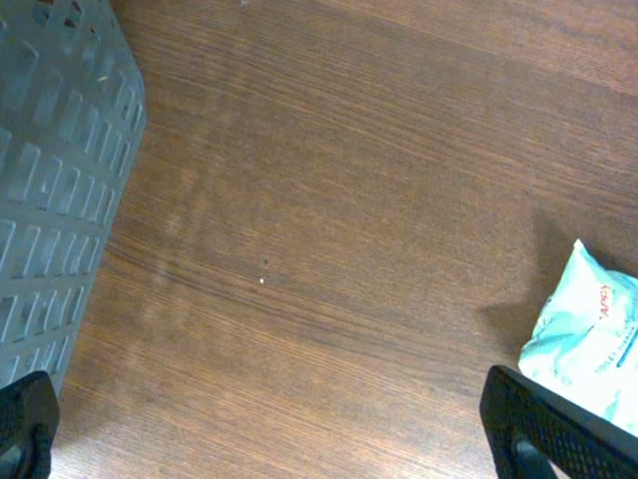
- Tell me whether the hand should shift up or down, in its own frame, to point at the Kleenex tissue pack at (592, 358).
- down
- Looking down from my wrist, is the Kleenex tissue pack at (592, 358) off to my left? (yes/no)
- no
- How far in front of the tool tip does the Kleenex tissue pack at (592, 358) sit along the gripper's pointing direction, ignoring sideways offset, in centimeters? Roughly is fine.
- 16 cm
